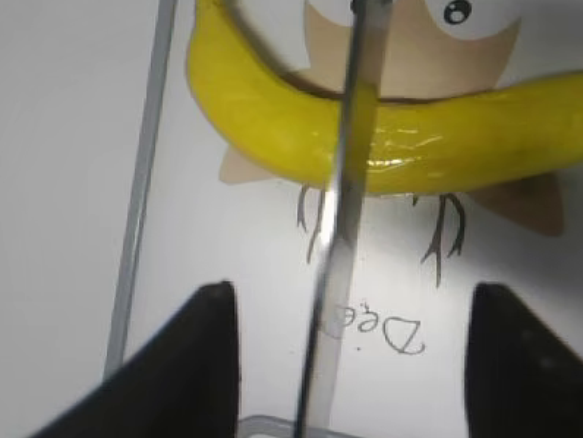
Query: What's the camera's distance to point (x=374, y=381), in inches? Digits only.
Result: 11.6
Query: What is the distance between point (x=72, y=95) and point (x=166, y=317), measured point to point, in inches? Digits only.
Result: 4.3
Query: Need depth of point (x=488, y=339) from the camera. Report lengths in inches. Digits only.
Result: 3.9
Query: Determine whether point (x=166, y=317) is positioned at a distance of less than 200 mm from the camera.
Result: no
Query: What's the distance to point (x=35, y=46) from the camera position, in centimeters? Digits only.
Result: 33.5
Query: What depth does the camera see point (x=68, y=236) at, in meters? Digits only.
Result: 0.335
